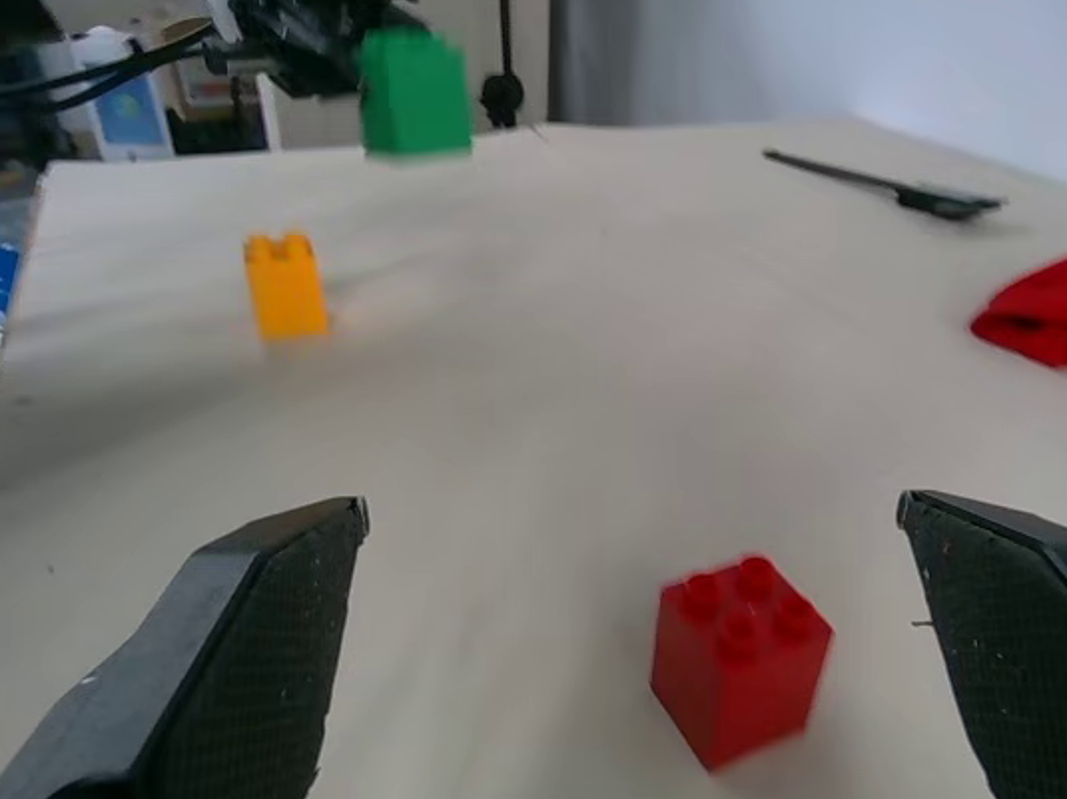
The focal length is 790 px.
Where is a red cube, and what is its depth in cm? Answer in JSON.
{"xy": [742, 658], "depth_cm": 17.2}
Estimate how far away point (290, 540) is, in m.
0.081
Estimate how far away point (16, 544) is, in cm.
24.8
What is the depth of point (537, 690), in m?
0.209
